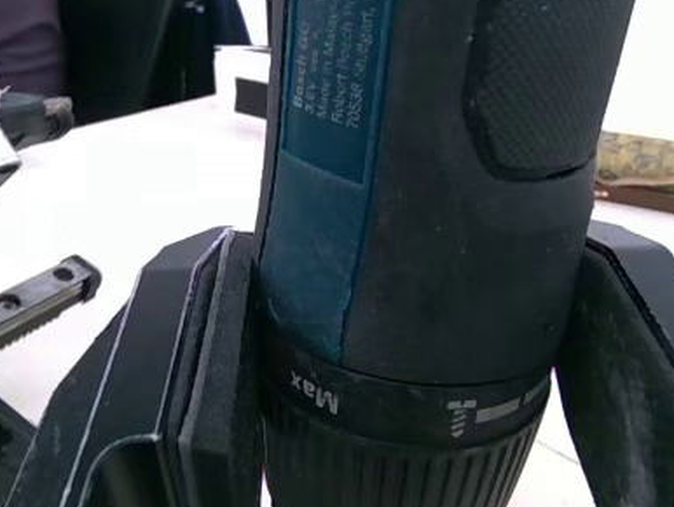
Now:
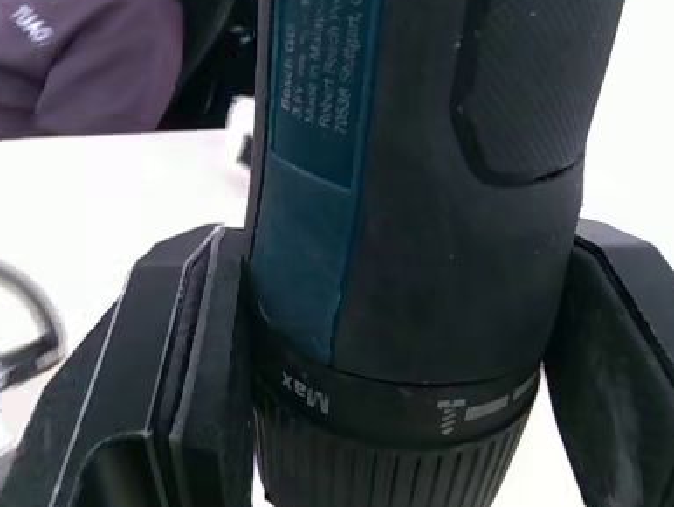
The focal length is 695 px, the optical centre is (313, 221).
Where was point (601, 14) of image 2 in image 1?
on the gripper
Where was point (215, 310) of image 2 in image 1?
on the gripper
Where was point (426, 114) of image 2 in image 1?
on the gripper
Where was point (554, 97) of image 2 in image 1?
on the gripper
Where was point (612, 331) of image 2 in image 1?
on the gripper
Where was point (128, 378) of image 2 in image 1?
on the gripper
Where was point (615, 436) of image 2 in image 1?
on the gripper
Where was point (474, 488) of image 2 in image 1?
on the gripper
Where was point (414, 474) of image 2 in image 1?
on the gripper
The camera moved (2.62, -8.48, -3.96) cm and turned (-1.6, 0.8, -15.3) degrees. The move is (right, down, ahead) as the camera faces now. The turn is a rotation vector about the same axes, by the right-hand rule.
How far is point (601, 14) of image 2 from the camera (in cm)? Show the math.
In image 1: it moves with the camera, so can't triangulate
Depth by eye ≈ 6.1 cm
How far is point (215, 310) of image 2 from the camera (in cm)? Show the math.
In image 1: it moves with the camera, so can't triangulate
Depth by eye ≈ 7.1 cm
